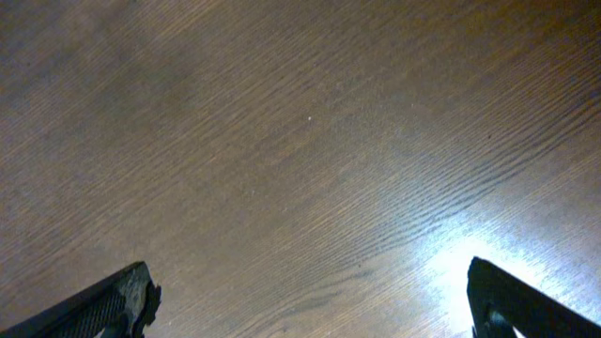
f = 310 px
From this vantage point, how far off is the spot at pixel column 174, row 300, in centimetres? Roughly 28.2 centimetres
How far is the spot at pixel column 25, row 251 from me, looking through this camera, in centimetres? Roughly 27.7 centimetres
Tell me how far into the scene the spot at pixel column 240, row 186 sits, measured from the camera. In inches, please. Roughly 10.7 inches
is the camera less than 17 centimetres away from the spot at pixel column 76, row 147 No
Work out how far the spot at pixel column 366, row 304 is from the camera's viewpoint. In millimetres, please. Roughly 283 millimetres
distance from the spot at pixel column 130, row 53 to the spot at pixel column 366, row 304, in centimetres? Roughly 31.0 centimetres
